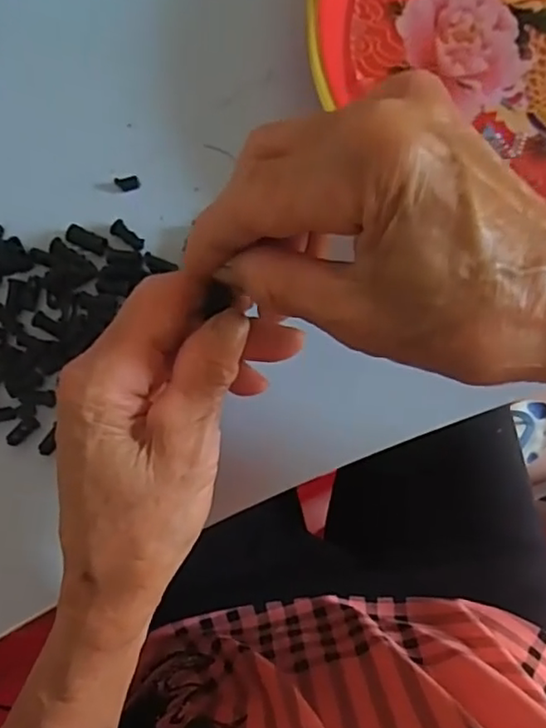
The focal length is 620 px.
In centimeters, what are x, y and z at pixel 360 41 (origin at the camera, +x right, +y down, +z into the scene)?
(3.9, -14.5, 31.0)

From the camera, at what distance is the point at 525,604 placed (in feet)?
1.348

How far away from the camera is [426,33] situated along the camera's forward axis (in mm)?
310

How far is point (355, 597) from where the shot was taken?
1.330ft

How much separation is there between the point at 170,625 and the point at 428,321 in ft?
1.054

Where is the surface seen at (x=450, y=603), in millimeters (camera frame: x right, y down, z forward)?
(116, 158, 390)

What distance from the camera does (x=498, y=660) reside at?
355 millimetres

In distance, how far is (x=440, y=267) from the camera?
0.537ft

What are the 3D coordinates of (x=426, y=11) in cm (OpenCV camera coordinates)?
(6.9, -15.8, 31.2)

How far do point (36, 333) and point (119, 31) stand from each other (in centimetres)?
15.1

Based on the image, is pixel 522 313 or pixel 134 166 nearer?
pixel 522 313

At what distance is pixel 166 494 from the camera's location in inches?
7.79

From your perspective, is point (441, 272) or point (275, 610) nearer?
point (441, 272)

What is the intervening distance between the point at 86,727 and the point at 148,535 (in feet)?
0.333

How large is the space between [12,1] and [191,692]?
0.383 metres

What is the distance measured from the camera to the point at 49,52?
319mm

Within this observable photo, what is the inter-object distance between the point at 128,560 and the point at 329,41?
9.88 inches

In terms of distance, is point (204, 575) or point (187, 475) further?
point (204, 575)

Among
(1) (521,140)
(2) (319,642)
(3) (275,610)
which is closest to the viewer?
(1) (521,140)

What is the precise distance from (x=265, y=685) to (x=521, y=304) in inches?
9.74

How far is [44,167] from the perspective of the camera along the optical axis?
308mm

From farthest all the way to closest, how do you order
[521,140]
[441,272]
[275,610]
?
1. [275,610]
2. [521,140]
3. [441,272]

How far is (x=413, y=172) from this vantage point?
0.525 ft
